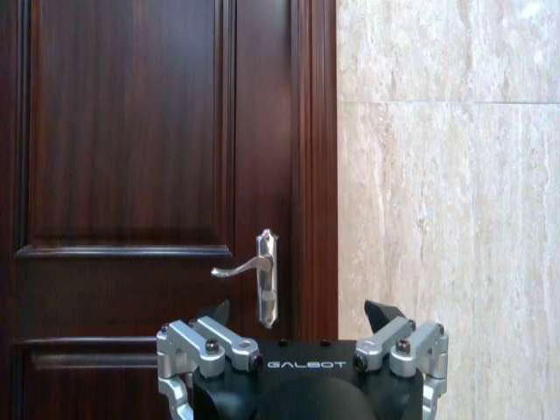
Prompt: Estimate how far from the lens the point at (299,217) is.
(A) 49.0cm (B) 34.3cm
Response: A

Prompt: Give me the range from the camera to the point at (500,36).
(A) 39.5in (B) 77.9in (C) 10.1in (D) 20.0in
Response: D

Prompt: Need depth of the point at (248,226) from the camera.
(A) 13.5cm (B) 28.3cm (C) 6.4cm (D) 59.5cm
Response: D

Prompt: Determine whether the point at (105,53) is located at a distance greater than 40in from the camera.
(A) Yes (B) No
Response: B

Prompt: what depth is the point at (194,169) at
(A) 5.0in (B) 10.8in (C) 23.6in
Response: C

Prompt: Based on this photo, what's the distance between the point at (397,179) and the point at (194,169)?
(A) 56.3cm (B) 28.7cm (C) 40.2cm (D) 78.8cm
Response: C

